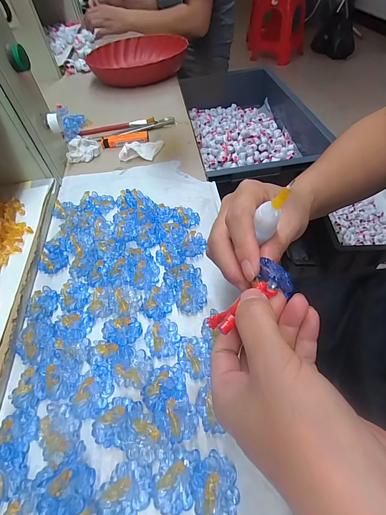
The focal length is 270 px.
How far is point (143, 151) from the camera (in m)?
0.436
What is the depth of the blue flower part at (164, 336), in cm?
24.5
